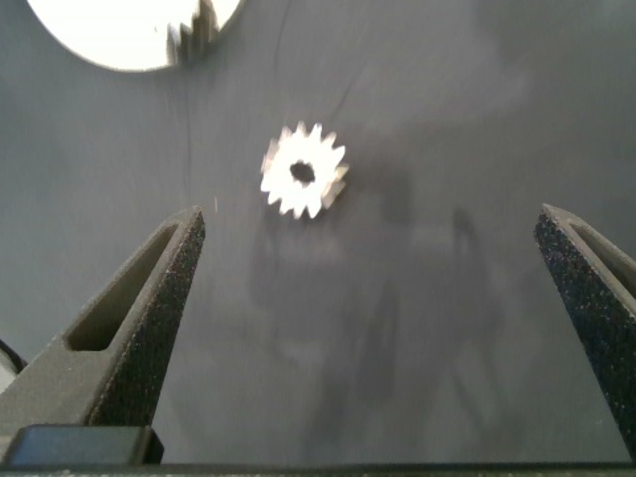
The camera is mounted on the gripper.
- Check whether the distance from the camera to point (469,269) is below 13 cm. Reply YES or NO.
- NO
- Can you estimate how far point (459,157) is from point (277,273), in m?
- around 0.118 m
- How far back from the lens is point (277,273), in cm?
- around 24.7 cm
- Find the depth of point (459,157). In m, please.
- around 0.226 m
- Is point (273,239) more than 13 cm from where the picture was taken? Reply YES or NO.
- YES
